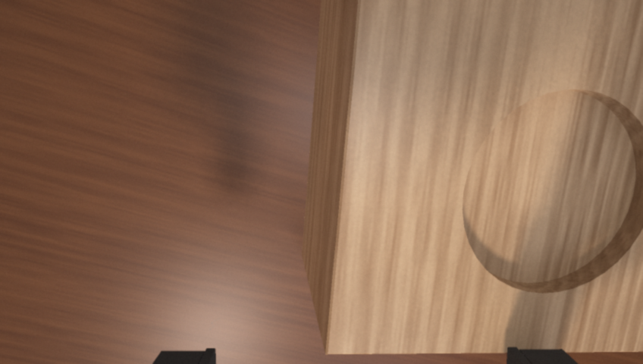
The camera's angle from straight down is 14 degrees.
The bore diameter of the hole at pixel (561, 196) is 49 mm.
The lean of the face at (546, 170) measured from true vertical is 90 degrees.
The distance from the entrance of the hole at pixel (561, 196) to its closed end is 6 mm.
